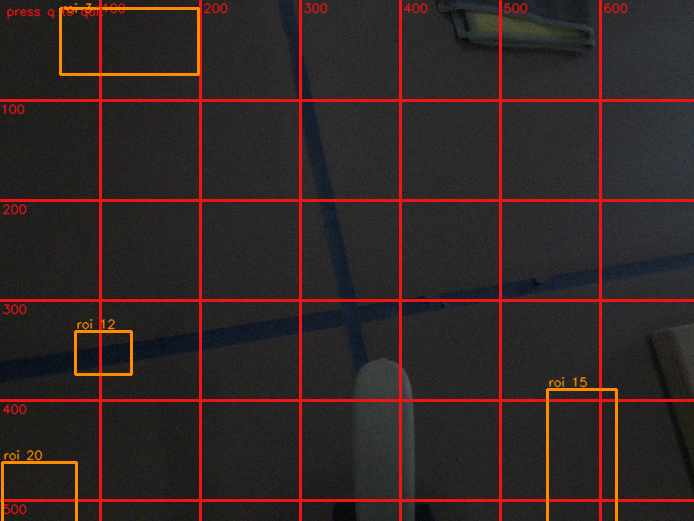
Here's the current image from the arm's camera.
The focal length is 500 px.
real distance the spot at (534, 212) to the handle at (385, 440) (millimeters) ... 238
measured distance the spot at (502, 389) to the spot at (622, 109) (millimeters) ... 251
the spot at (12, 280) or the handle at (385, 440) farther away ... spot at (12, 280)
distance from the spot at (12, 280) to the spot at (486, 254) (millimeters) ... 265
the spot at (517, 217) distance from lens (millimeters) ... 337
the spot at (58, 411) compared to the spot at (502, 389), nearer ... spot at (58, 411)
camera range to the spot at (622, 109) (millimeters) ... 395
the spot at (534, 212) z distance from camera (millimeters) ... 343
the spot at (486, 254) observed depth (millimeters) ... 323
